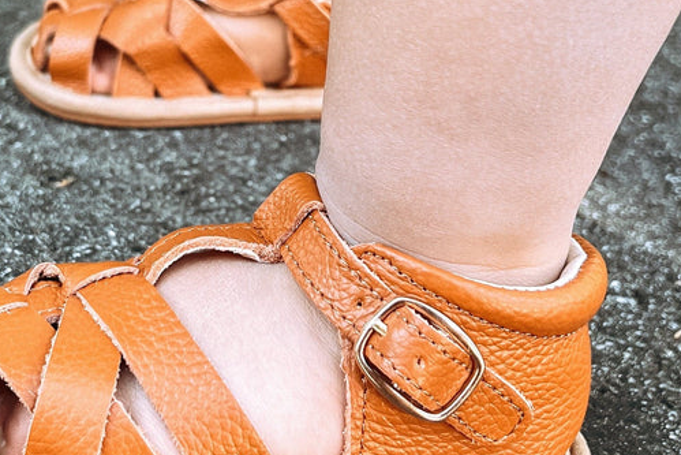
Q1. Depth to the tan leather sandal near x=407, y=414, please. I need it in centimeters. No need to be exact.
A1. 33

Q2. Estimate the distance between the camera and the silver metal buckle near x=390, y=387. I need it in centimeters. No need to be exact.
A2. 32

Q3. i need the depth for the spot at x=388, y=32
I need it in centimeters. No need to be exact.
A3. 31

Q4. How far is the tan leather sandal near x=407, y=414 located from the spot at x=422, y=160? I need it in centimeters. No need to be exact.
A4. 5

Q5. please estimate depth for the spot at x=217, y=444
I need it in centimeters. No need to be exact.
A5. 32

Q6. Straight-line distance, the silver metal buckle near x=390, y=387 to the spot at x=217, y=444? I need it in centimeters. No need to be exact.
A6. 3

